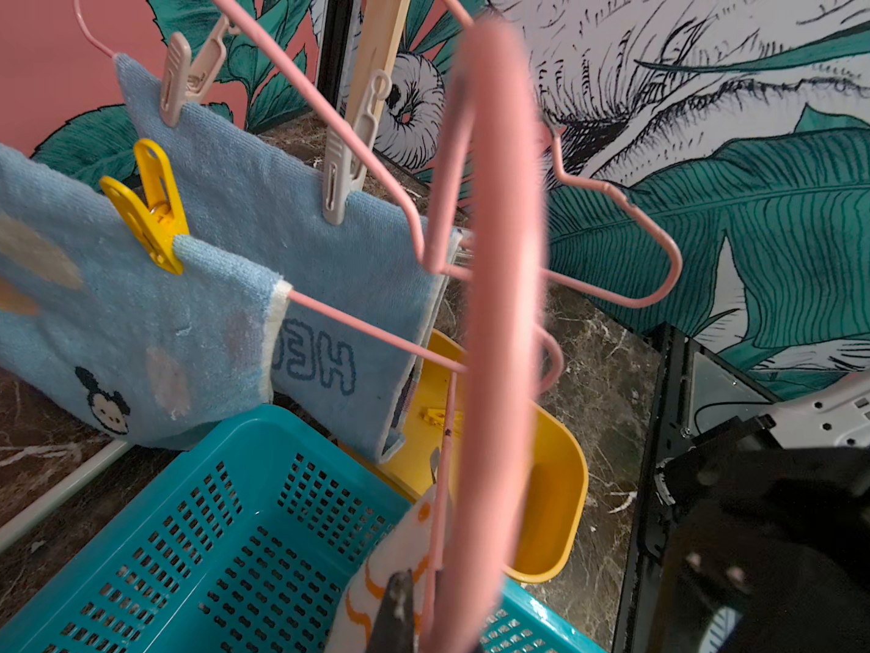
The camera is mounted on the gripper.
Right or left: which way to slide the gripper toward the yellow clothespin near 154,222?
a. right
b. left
b

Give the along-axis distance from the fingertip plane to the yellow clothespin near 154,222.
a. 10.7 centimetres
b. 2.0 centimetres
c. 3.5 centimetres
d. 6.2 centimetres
a

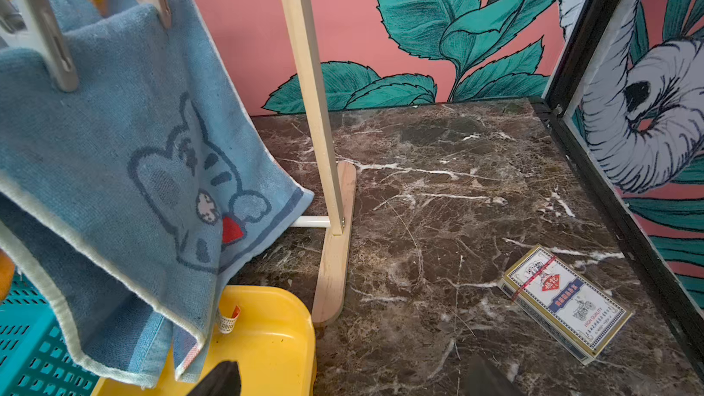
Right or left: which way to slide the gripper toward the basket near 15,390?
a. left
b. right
a

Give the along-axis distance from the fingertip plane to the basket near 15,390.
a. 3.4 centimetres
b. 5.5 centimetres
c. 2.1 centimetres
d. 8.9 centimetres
b

